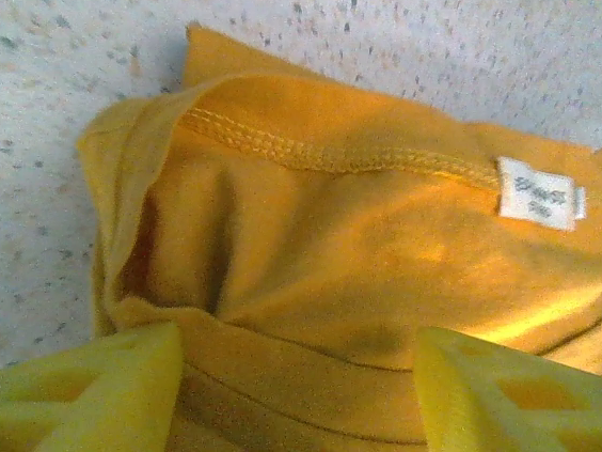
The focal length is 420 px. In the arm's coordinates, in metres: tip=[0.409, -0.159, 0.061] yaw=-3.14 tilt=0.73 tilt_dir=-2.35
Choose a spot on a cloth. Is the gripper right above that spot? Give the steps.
Cloth: pixel (304, 217)
Spot straight below the gripper: (293, 345)
Gap right in the image ≈ 0.008 m
Gap up in the image ≈ 0.029 m
Image right, in the arm's axes = (cos(yaw), sin(yaw)) = (cos(-3.14), sin(-3.14)) = (-1.000, -0.002)
Image up, in the arm's axes = (-sin(yaw), cos(yaw)) = (0.002, -1.000)
Move = gap right × image right + gap up × image up = 0.008 × (-1.000, -0.002) + 0.029 × (0.002, -1.000) = (-0.008, -0.029) m
Goal = tip + move = (0.409, -0.159) + (-0.008, -0.029) = (0.401, -0.188) m
Distance to move = √((-0.008)² + (-0.029)²) = 0.030 m
Lined up (within 0.02 m)? 0.030 ≥ 0.02, so no
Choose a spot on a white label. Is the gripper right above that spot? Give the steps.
White label: pixel (537, 196)
Spot straight below the gripper: (293, 345)
Gap right in the image ≈ 0.079 m
Gap up in the image ≈ 0.035 m
Image right, in the arm's axes = (cos(yaw), sin(yaw)) = (cos(-3.14), sin(-3.14)) = (-1.000, -0.002)
Image up, in the arm's axes = (-sin(yaw), cos(yaw)) = (0.002, -1.000)
Move = gap right × image right + gap up × image up = 0.079 × (-1.000, -0.002) + 0.035 × (0.002, -1.000) = (-0.079, -0.035) m
Goal = tip + move = (0.409, -0.159) + (-0.079, -0.035) = (0.330, -0.194) m
Distance to move = √((-0.079)² + (-0.035)²) = 0.086 m
Lined up (within 0.02 m)? 0.086 ≥ 0.02, so no
